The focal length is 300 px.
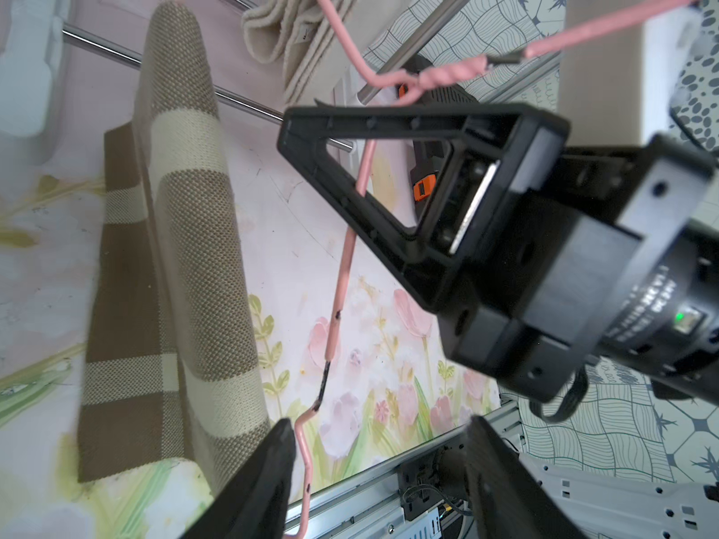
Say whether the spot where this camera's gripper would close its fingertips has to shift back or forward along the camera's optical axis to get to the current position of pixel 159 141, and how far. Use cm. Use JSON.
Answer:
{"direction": "forward", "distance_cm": 8.0}

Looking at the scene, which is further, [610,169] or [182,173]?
[182,173]

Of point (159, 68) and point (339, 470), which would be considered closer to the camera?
point (159, 68)

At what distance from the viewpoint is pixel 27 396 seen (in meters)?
0.27

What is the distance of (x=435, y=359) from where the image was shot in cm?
57.4

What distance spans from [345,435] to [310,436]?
0.178 ft

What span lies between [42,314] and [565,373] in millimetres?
385

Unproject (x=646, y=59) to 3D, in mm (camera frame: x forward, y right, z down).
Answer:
(80, 84, -57)

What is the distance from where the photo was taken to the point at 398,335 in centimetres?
52.9

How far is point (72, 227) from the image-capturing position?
1.002 ft

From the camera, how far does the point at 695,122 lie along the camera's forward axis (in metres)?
0.49

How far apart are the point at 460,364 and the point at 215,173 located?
6.61 inches

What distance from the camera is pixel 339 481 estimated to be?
0.41 meters

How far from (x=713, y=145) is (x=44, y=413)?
0.95 meters

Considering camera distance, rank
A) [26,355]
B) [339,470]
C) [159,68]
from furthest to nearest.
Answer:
[339,470] > [26,355] > [159,68]

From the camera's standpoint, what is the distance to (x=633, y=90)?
0.08 m

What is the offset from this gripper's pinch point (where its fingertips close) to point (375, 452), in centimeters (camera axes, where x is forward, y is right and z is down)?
(35.4, 1.8, 20.4)

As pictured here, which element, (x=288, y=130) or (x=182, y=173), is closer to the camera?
(x=288, y=130)

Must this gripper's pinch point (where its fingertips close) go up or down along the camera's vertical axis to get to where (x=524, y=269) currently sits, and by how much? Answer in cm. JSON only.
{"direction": "up", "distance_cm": 4.8}

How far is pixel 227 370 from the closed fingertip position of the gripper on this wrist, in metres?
0.12

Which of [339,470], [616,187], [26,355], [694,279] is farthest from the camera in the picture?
[339,470]

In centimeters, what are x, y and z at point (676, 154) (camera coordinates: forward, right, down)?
(5.7, 6.5, -2.2)

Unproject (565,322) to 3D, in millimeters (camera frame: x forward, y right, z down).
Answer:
(73, 52, 12)

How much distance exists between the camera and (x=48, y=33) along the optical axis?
290mm

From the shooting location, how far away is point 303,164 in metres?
0.11

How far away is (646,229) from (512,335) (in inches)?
1.49

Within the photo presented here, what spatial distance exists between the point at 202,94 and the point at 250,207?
24.6 centimetres
